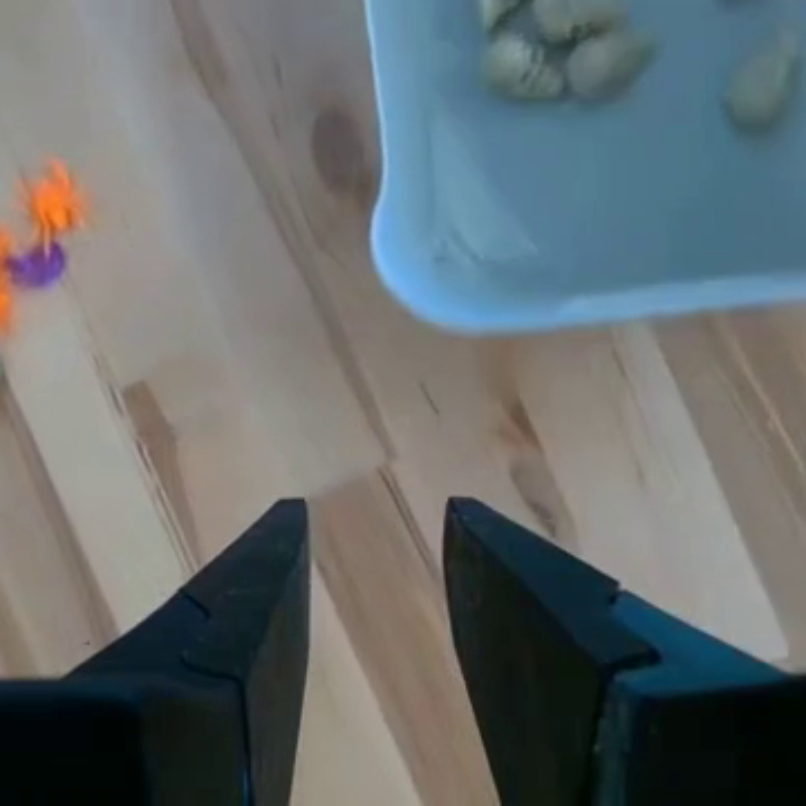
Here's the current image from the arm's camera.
**If the gripper drifted off the small whitish trinket at (520, 75) and ended up over the purple trinket at (39, 267), which way did it drift, left or right?**
left

**Cropping away the lower part of the picture bit by bit, which of the small whitish trinket at (520, 75) or the purple trinket at (39, 267) is the last to remain?**
the small whitish trinket

**If the aim is to nudge the purple trinket at (39, 267) so it ends up further from the small whitish trinket at (520, 75), should the gripper contact the purple trinket at (39, 267) on its right or left side from the camera's perspective?**
right

